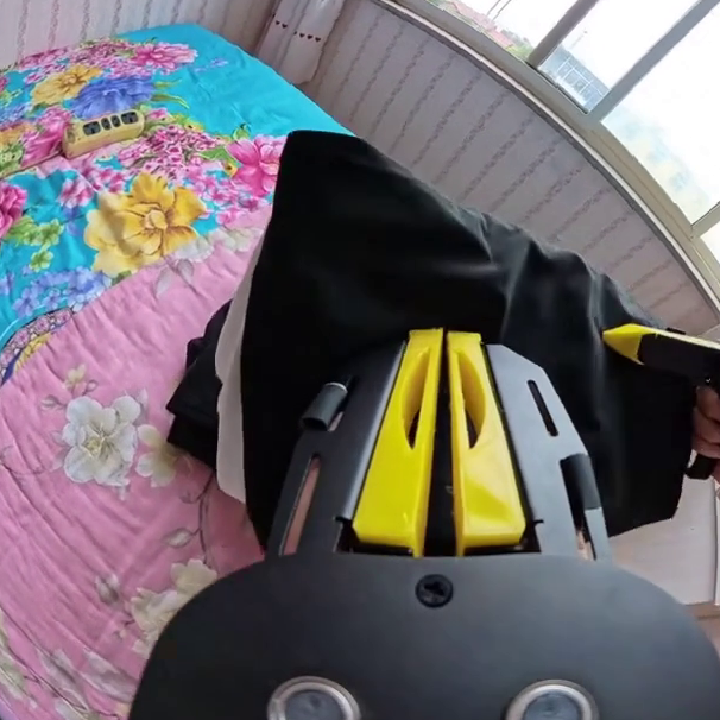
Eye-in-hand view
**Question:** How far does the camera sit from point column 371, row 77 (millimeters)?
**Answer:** That's 1283 mm.

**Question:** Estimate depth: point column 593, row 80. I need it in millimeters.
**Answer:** Its depth is about 848 mm.

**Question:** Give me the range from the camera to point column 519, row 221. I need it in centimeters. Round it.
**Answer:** About 132 cm.

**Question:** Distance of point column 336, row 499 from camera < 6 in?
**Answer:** Yep

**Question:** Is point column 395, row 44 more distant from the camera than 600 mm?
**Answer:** Yep

